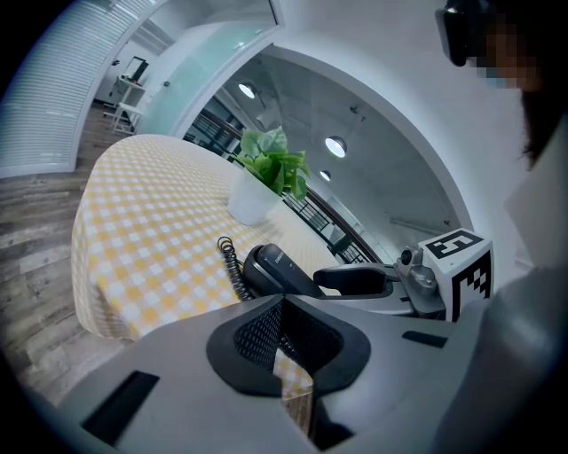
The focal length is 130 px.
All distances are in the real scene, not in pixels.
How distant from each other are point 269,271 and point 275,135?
264 millimetres

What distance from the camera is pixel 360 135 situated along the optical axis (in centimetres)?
267.7

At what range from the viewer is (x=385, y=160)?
2.727m

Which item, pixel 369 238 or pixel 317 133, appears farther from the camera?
pixel 369 238

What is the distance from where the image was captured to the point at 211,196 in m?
0.274

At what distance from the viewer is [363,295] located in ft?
0.363

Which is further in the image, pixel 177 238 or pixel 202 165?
pixel 202 165

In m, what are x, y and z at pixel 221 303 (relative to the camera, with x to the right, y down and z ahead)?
(-0.062, 0.078, 0.119)

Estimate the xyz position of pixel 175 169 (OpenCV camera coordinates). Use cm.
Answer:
(-23.7, -12.8, 23.7)

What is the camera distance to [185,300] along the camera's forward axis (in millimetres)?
95

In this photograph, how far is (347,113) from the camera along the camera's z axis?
7.784 ft

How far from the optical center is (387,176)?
10.147 feet

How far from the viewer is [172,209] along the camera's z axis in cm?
16.0

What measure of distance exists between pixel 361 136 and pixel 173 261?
4067 millimetres

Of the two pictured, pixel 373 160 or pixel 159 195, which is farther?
pixel 373 160

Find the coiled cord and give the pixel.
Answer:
(232, 267)

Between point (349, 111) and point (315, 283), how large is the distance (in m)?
3.740
